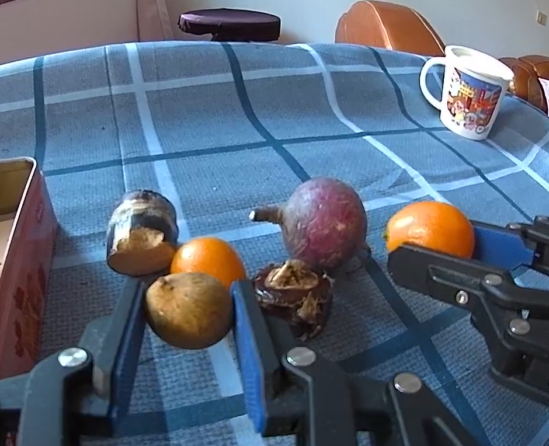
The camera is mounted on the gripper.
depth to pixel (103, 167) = 25.8 cm
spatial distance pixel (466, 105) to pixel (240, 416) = 42.0 cm
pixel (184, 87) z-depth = 33.8 cm
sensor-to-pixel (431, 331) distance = 18.5 cm
